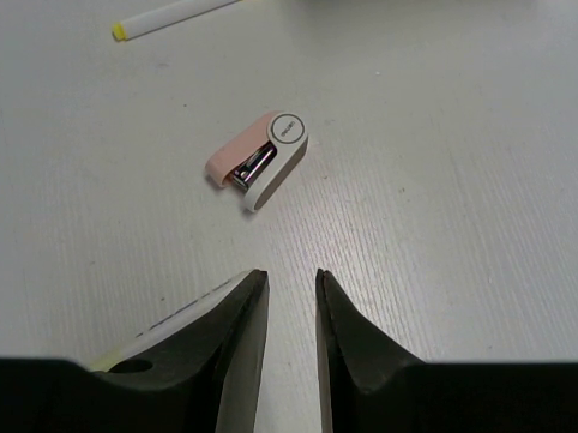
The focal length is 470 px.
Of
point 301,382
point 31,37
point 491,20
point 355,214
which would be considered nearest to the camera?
point 301,382

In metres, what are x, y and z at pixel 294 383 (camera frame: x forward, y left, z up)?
(0.284, -0.003, -0.102)

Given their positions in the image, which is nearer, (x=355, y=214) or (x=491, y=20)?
(x=355, y=214)

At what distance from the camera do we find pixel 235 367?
101 mm

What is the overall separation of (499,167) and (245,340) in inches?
10.83

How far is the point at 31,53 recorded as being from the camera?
0.334m

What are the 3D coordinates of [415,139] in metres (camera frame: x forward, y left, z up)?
(0.331, -0.090, 0.054)

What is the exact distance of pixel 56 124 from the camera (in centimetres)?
32.1

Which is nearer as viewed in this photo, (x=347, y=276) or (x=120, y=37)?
(x=347, y=276)

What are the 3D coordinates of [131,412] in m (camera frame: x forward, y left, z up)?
(0.047, 0.016, -0.020)

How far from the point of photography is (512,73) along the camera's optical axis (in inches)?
13.75

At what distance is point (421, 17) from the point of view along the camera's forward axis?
358 millimetres

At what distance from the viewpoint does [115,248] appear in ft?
0.987

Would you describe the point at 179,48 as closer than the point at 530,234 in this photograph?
No

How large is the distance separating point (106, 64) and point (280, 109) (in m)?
0.125

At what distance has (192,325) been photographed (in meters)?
0.100

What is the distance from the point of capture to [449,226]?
0.315m

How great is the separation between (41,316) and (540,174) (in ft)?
1.132

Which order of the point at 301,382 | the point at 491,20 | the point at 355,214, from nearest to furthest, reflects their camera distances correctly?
the point at 301,382, the point at 355,214, the point at 491,20

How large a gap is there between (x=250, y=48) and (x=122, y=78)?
0.300 ft

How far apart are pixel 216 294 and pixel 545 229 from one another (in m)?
0.228

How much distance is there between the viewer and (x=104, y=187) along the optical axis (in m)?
0.311

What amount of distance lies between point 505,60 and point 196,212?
257mm
